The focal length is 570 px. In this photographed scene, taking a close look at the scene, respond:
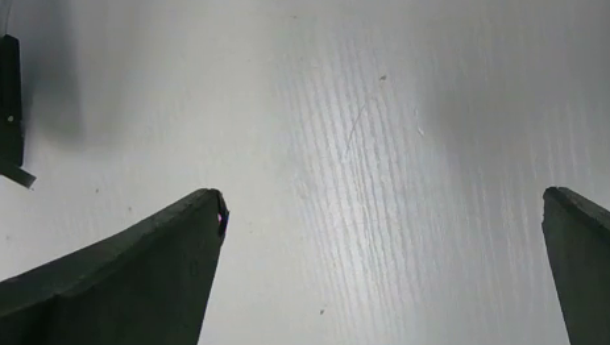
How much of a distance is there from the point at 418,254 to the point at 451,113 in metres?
0.061

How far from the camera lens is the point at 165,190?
11.07 inches

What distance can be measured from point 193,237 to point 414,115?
0.118 metres

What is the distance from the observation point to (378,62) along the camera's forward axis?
0.223 m

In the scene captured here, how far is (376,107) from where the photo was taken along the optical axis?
228 mm

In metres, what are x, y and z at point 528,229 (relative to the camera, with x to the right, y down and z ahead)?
(0.087, 0.022, 0.213)

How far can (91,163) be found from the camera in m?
0.296

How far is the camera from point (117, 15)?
0.270 meters

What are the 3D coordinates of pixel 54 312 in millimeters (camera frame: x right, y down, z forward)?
(-33, 18, 82)

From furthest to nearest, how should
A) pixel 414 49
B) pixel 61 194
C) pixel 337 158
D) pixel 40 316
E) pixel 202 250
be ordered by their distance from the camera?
pixel 61 194, pixel 337 158, pixel 414 49, pixel 202 250, pixel 40 316

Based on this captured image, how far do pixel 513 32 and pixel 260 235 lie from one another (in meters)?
0.141

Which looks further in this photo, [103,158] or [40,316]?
[103,158]

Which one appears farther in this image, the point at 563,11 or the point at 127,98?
the point at 127,98

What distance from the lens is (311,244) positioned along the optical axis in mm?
255

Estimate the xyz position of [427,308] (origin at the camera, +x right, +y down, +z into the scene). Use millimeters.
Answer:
(52, 57, 239)

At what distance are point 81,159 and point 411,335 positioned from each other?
7.13 inches

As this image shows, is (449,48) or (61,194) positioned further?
(61,194)

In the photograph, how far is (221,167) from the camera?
265 mm

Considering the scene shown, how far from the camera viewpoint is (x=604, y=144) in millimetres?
194

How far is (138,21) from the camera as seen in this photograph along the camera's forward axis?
266mm

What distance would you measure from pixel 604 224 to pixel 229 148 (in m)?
0.182

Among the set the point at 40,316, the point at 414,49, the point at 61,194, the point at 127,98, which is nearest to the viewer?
the point at 40,316

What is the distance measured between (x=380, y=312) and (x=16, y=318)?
0.191 metres
